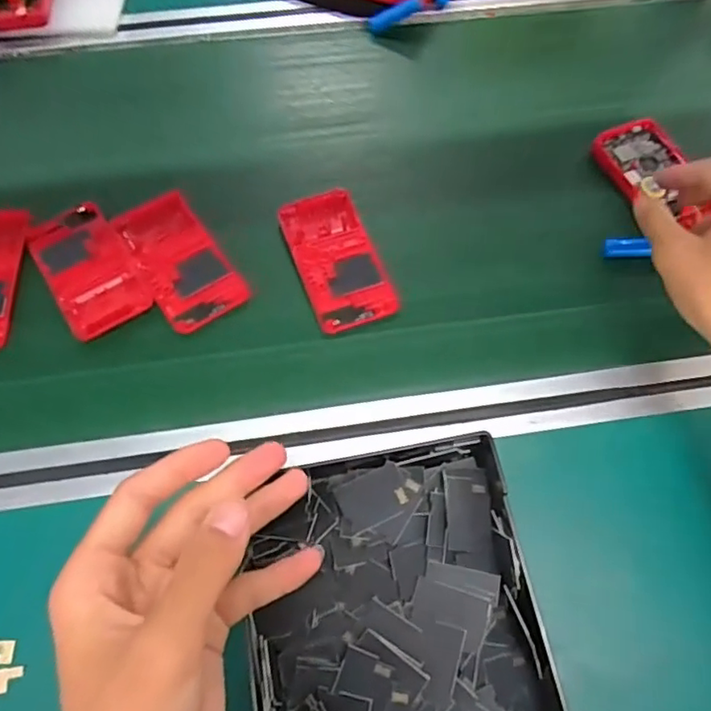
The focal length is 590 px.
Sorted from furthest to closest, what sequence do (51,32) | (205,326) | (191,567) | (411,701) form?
(51,32), (205,326), (411,701), (191,567)

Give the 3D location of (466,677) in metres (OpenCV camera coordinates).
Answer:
(0.062, 0.179, 0.330)

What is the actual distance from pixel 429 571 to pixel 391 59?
0.482 m

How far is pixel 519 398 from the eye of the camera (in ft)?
1.423

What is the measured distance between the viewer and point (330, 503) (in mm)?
357

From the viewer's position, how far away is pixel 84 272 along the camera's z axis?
462mm

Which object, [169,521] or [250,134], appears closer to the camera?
[169,521]

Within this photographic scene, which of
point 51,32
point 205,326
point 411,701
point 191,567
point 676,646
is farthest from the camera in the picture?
point 51,32

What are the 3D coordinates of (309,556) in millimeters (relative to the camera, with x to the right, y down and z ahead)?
(-22, 96, 284)

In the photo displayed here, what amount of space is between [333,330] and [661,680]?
31.4 cm

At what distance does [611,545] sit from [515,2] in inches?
21.69

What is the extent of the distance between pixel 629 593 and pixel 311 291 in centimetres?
30.6

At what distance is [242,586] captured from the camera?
28.6cm

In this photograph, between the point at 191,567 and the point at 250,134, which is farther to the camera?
the point at 250,134

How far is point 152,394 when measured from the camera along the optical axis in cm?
44.2

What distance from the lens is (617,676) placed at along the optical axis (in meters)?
0.375

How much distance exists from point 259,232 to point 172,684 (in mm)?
348

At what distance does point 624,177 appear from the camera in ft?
1.655

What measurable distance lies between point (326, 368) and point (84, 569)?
0.792 ft

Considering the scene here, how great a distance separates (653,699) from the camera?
36.8 centimetres

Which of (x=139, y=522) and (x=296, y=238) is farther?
(x=296, y=238)

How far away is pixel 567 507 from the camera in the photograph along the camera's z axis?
0.409 m

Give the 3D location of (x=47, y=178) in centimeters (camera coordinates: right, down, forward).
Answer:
(-31.3, -18.0, 60.2)
